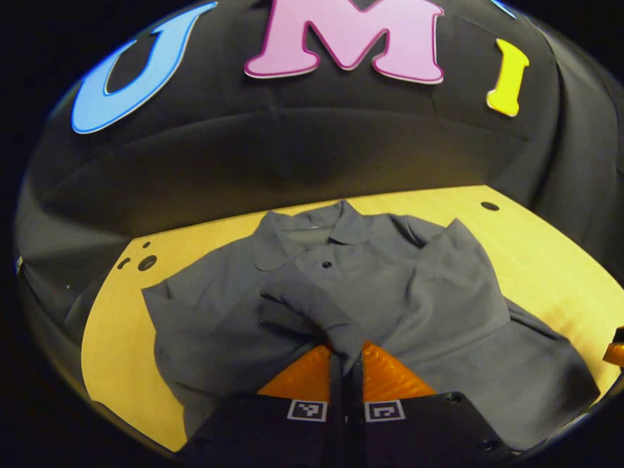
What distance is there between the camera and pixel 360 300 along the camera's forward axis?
0.850 feet

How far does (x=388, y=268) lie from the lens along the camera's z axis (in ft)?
0.972

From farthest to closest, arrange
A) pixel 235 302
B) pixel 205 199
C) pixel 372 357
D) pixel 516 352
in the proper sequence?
pixel 205 199
pixel 235 302
pixel 516 352
pixel 372 357

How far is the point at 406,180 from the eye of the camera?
1.581 ft

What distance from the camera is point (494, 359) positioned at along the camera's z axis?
0.139 meters

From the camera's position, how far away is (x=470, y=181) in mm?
505

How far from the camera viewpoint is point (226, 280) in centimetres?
31.5

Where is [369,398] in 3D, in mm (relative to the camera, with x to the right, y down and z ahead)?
(20, 77, 67)

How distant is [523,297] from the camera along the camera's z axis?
7.89 inches

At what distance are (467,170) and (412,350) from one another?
54.2 cm

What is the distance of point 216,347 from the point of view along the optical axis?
0.207 m

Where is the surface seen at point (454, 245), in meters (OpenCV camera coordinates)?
(0.220, 0.019, 0.297)

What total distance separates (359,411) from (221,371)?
184mm

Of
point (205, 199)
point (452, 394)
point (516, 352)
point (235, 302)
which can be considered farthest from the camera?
point (205, 199)

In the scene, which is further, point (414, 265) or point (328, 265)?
point (328, 265)

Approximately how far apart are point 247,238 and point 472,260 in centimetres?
38.2

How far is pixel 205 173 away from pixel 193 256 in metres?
0.185

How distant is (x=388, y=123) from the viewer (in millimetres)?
364

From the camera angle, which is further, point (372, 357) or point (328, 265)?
point (328, 265)

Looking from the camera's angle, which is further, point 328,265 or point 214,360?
point 328,265

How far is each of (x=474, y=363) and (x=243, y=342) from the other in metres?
0.249

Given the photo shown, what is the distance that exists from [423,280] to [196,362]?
0.302 meters

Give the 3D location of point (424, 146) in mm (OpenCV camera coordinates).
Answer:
(235, -222, 408)
